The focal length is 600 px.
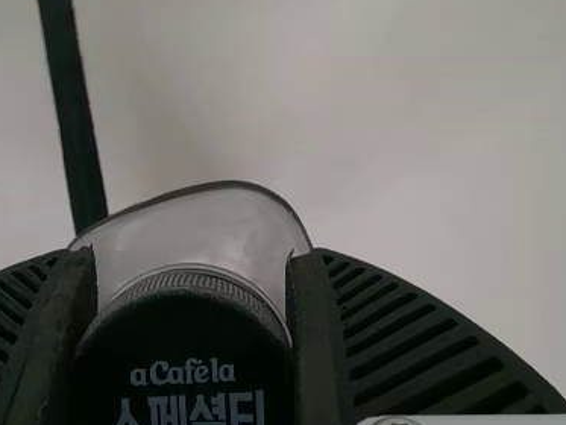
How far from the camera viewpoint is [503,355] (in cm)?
8.3

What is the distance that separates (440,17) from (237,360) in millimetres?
286

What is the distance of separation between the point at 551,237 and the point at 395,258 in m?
0.087

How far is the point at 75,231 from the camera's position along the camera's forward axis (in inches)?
12.35

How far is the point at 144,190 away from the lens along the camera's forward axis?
1.040 ft

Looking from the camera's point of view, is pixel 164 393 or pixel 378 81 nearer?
pixel 164 393

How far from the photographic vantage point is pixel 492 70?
0.337 m

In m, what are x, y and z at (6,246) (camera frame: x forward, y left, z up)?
(0.310, 0.149, -0.018)

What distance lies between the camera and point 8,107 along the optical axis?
0.311 m

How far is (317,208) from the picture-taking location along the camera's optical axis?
1.069 ft

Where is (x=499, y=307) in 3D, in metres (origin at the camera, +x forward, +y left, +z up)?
(0.335, -0.118, -0.052)

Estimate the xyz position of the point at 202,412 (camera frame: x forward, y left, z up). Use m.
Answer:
(0.099, 0.014, -0.034)

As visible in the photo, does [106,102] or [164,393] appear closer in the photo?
[164,393]

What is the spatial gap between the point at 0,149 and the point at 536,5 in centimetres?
30.3

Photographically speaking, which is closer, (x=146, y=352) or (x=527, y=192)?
(x=146, y=352)

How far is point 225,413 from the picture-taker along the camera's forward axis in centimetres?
9.9

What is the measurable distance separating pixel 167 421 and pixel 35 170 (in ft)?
0.815

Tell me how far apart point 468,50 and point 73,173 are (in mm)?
225

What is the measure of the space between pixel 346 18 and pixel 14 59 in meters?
0.181

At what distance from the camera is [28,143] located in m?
0.312

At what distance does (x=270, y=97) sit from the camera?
12.79 inches
